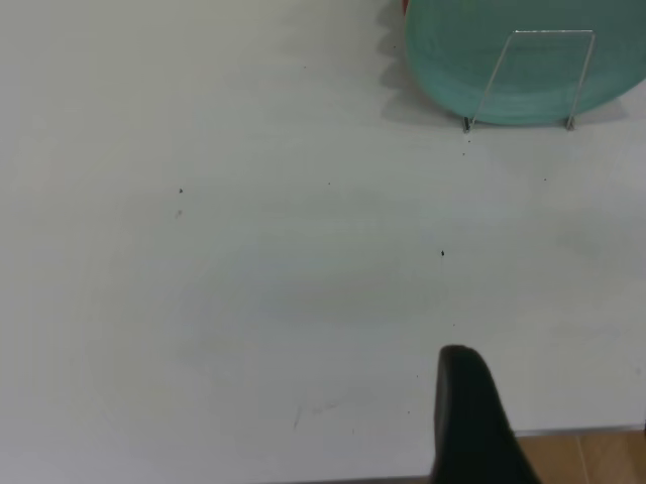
What depth would a depth sensor at the camera report for the green plate located at [444, 51]? -> ~47.8 cm.
For this image, is point [283, 294] less than 61 cm away from the camera? (yes/no) -> Yes.
Does point [207, 410] fall at a range of less than 82 cm from the camera? (yes/no) -> Yes.
